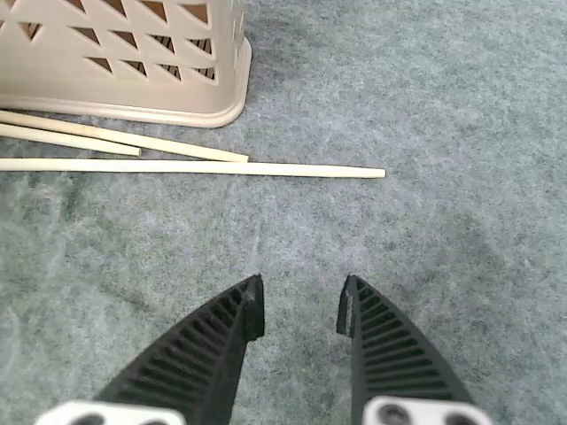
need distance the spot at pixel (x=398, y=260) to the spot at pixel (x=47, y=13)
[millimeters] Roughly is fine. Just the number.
178
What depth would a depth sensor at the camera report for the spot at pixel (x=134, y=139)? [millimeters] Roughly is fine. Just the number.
200
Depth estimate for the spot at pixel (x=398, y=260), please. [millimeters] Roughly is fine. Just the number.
183
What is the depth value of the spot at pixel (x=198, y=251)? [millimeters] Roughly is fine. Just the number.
180
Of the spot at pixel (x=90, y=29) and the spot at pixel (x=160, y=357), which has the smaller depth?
spot at pixel (x=160, y=357)
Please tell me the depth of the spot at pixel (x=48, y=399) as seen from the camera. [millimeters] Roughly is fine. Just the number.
151
